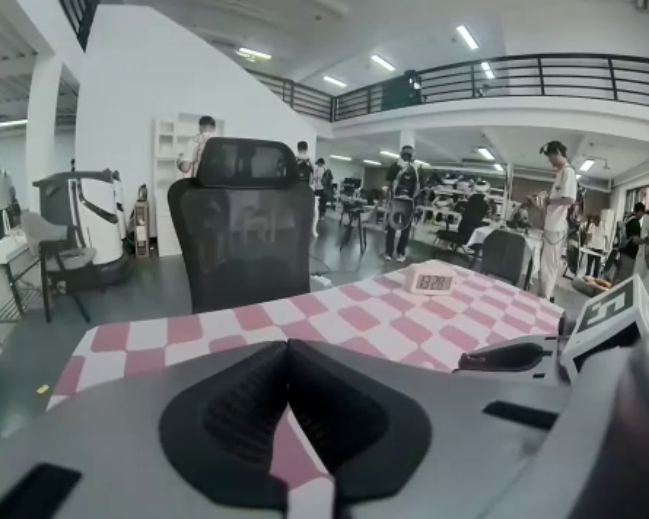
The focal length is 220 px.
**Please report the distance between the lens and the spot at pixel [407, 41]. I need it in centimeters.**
Approx. 531.7 cm.

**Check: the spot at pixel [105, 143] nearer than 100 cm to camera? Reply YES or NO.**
NO.

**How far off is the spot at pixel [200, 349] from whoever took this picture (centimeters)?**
Approx. 35.3 cm.

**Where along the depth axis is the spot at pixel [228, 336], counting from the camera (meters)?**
Approx. 0.403 m.

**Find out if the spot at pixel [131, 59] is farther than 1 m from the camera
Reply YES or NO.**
YES.

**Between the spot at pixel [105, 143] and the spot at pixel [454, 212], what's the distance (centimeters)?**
Approx. 672.1 cm.

